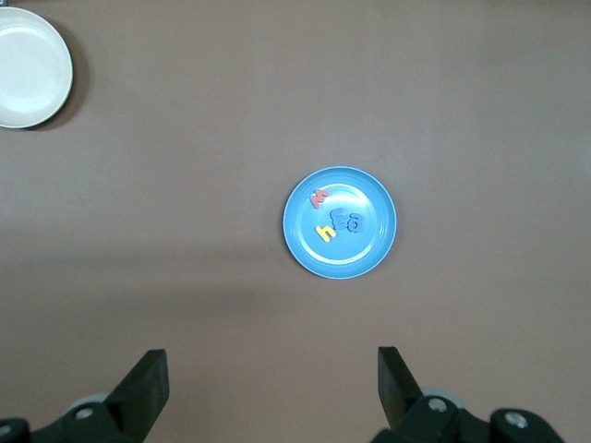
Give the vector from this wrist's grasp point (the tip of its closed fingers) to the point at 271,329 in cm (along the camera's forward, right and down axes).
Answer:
(49.3, -3.6, 13.7)

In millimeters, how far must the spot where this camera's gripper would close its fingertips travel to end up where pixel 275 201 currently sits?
490

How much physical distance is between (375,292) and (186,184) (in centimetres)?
39.4

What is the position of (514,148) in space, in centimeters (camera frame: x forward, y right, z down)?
(64.1, 39.3, -13.6)

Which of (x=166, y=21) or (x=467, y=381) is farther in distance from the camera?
(x=467, y=381)

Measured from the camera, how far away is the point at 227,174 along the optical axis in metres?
0.640

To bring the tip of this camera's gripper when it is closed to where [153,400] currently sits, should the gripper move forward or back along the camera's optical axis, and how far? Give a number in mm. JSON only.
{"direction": "back", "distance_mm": 31}

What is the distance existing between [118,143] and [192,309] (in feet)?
1.075

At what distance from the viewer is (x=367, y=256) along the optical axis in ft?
2.096

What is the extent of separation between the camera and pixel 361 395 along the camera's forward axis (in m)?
0.664

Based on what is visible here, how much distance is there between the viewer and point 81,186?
63.9 cm

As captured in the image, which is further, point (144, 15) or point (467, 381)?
point (467, 381)

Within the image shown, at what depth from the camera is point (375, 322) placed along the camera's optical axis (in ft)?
2.159

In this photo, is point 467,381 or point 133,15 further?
point 467,381

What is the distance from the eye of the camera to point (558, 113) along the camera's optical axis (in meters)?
0.638

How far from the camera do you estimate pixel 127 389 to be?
116 mm

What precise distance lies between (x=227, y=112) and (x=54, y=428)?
592 millimetres

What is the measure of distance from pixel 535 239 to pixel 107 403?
733mm

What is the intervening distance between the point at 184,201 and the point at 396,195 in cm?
38.3

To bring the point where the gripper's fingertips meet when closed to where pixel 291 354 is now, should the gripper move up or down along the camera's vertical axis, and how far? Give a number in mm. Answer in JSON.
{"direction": "down", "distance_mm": 184}

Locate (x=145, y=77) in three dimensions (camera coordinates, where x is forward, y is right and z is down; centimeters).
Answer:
(62.8, -26.9, -25.7)

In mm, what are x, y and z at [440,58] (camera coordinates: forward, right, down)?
(631, 255, -293)

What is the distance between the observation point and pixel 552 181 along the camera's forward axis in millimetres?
645

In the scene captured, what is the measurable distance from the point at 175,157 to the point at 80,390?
0.470m

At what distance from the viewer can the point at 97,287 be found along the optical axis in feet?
2.132
